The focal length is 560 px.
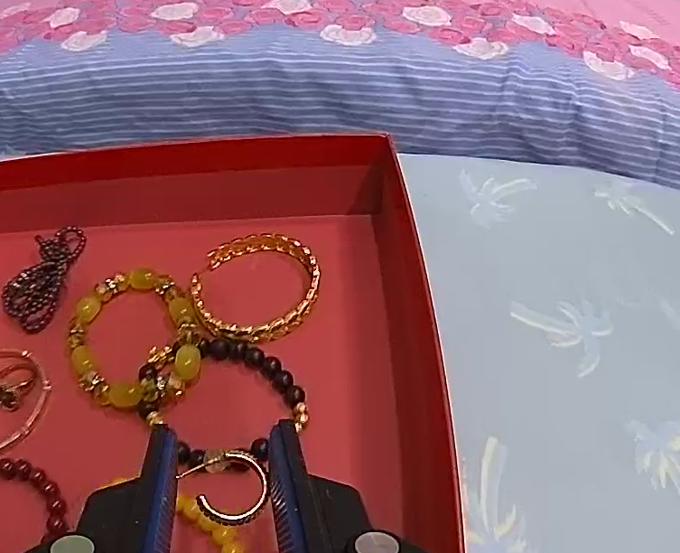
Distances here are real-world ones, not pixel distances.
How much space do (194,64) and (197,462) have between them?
261mm

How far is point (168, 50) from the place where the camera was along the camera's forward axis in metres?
0.346

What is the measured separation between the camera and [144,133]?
14.44 inches

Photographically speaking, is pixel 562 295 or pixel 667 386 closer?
pixel 667 386

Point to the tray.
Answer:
(421,332)

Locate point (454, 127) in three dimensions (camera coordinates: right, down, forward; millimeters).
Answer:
(76, -94, 345)

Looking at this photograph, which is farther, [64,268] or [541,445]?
[64,268]

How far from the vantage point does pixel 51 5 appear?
0.426m

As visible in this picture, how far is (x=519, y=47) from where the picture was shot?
35.8 cm

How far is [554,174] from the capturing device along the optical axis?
0.314 m

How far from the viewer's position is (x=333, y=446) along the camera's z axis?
0.198 m

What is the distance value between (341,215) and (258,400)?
0.111 meters

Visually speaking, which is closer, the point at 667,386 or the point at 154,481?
the point at 154,481

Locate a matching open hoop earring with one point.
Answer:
(243,510)

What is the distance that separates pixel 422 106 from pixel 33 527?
31.0cm

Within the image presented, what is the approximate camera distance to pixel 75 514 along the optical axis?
0.173m

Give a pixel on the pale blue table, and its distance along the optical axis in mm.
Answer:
(628, 418), 208 mm

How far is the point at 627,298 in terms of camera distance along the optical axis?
0.251 meters

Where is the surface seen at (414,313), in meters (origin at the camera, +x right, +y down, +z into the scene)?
(0.027, 0.013, 0.198)

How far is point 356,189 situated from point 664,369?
0.561 ft
